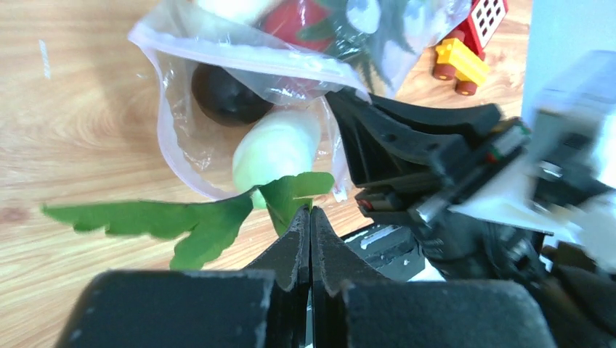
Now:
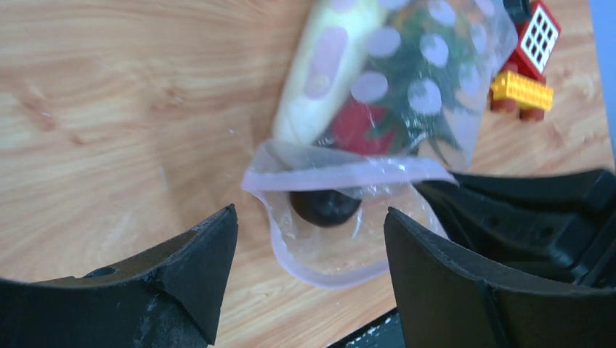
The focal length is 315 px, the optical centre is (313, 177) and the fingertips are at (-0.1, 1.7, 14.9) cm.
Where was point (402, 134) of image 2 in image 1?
[333, 44]
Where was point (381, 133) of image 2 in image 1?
[312, 37]
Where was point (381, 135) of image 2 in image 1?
[313, 40]
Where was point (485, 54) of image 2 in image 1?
[438, 3]
